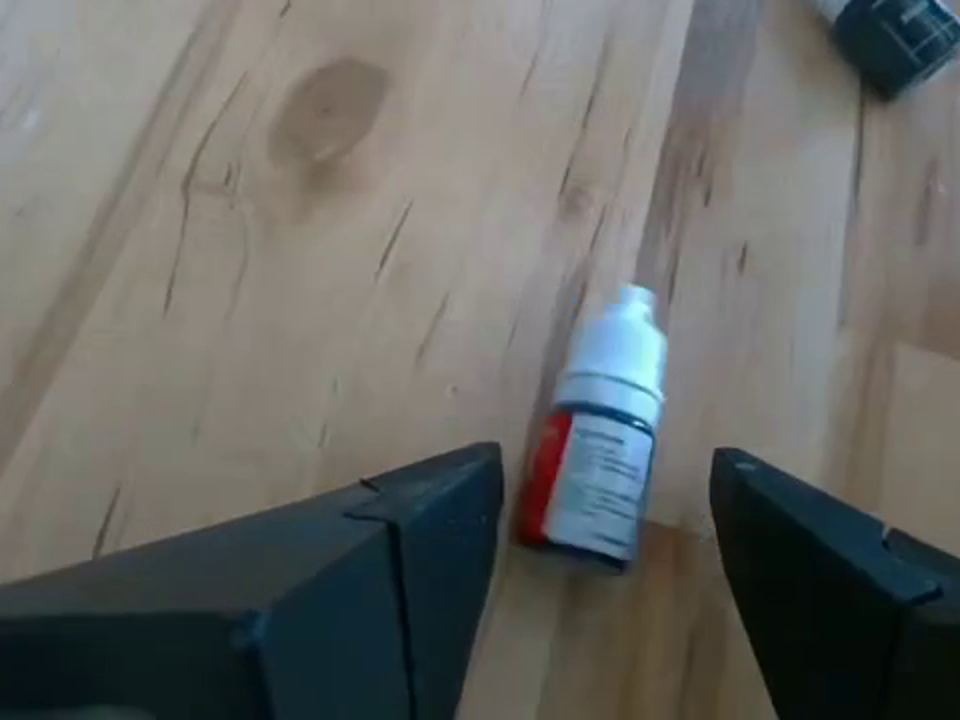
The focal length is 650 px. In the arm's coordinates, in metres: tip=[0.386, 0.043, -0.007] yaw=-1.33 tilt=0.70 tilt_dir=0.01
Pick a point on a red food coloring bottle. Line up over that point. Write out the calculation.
Red food coloring bottle: pixel (597, 459)
Spot straight below the gripper: (614, 471)
Error right in the image: about -0.006 m
Error up in the image: about -0.001 m
Image right, in the arm's axes = (cos(yaw), sin(yaw)) = (cos(-1.33), sin(-1.33)) = (0.238, -0.971)
Image up, in the arm's axes = (-sin(yaw), cos(yaw)) = (0.971, 0.238)
Move = error right * image right + error up * image up = -0.006 * (0.238, -0.971) + (-0.001) * (0.971, 0.238) = (-0.002, 0.006) m
New position = tip + move = (0.386, 0.043) + (-0.002, 0.006) = (0.384, 0.049) m
Length of the move = sqrt((-0.002)^2 + 0.006^2) = 0.006 m
Lined up before the move (within 0.02 m)? 0.006 < 0.02, so yes
